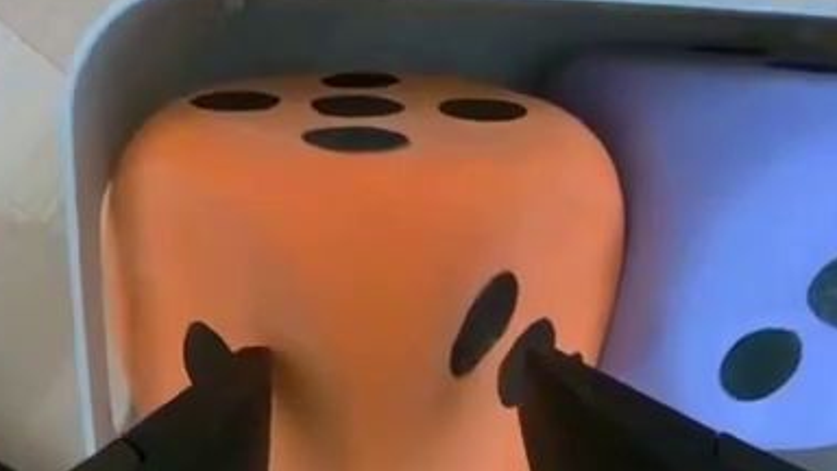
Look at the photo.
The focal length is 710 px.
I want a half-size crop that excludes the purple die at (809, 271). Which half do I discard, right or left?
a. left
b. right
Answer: b
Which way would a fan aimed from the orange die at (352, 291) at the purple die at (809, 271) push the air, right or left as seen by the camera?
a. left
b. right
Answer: b
